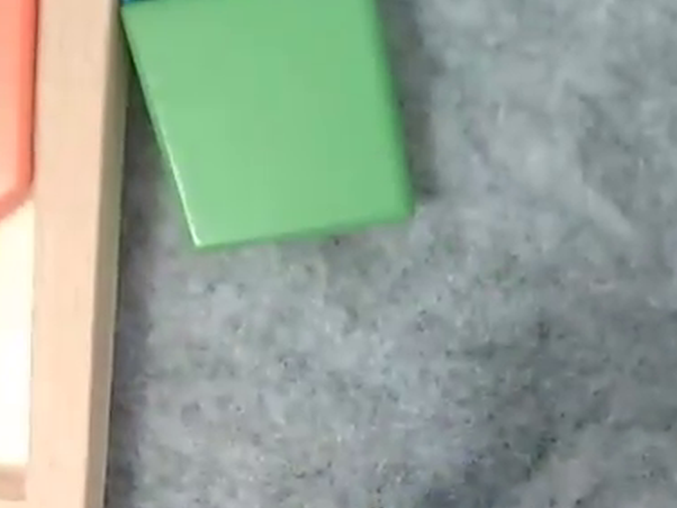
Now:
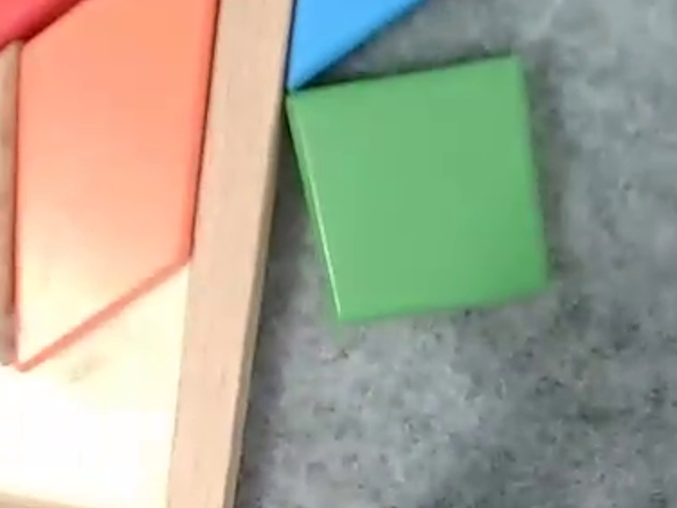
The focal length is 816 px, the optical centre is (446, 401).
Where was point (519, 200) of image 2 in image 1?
[375, 115]
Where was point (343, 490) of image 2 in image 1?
[220, 434]
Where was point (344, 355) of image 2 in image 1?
[212, 290]
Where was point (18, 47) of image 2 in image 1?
out of view
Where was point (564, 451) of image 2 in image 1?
[449, 389]
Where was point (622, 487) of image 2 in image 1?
[512, 426]
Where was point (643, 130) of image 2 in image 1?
[504, 43]
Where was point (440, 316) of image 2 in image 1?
[308, 247]
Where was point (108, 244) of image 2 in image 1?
out of view
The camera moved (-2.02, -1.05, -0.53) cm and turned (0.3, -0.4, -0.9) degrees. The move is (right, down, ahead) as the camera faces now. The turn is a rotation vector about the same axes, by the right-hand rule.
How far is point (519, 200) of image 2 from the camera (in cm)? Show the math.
Same point in image 1: (375, 115)
Lens distortion: small
Corrected for the turn = (375, 115) rotated by (-0.3, 0.4, 0.9) degrees = (385, 119)
Parallax in x = 385 - 519 = -134 px
Pixels from centre = 385 - 446 = -61 px
Depth = (focal length * move right - pixels from centre * move ahead) / parallax = (816 * (-2.02) - (-61) * (-0.53)) / (-134) = (-1648.32 - 32.33) / (-134) = -1680.65 / (-134) = 12.5 cm
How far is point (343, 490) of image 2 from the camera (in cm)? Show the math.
Same point in image 1: (220, 434)
Lens distortion: small
Corrected for the turn = (220, 434) rotated by (-0.3, 0.4, 0.9) degrees = (226, 435)
Parallax in x = 226 - 343 = -117 px
Pixels from centre = 226 - 446 = -220 px
Depth = (focal length * move right - pixels from centre * move ahead) / parallax = (816 * (-2.02) - (-220) * (-0.53)) / (-117) = (-1648.32 - 116.6) / (-117) = -1764.92 / (-117) = 15.1 cm
